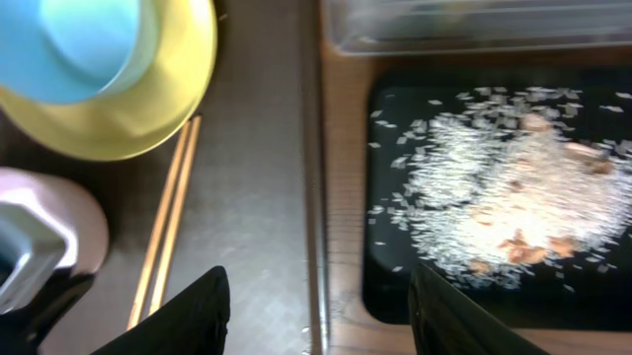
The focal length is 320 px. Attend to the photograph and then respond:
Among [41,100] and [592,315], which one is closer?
[41,100]

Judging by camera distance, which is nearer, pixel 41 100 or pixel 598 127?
pixel 41 100

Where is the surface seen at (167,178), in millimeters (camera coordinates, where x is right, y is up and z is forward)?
(-123, -3, 270)

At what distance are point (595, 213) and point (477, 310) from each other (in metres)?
0.266

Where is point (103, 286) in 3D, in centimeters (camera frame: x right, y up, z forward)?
(-19.0, -10.0, 28.8)

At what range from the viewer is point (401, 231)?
0.872ft

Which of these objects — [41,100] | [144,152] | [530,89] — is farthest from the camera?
[144,152]

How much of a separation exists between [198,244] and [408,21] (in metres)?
0.244

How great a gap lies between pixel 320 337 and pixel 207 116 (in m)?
0.214

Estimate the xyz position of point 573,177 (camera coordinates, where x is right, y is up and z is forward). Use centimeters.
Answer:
(20.4, -0.2, 24.9)

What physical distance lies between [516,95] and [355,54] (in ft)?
0.419

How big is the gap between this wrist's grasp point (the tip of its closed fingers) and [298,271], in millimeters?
187

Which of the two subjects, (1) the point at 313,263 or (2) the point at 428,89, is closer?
(2) the point at 428,89

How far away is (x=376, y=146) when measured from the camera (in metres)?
0.257

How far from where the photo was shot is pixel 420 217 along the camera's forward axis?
263 mm

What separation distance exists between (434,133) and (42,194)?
0.301 m

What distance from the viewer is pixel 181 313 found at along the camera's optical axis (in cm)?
6.6

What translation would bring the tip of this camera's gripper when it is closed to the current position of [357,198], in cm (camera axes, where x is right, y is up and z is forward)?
(3.7, 1.6, 17.0)

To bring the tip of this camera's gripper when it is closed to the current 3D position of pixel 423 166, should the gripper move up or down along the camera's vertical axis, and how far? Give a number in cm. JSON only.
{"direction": "up", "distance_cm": 4.3}

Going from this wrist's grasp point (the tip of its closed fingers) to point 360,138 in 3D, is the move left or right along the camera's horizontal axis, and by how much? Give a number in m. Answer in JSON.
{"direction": "right", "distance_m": 0.039}

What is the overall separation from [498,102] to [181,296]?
259 mm

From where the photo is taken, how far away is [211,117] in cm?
26.1

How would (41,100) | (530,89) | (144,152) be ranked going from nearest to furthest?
(41,100) < (530,89) < (144,152)

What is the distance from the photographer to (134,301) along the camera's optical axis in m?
0.288

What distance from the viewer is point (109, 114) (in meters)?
0.264

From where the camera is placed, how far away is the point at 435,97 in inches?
9.79

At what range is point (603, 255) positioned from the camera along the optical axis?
258 millimetres
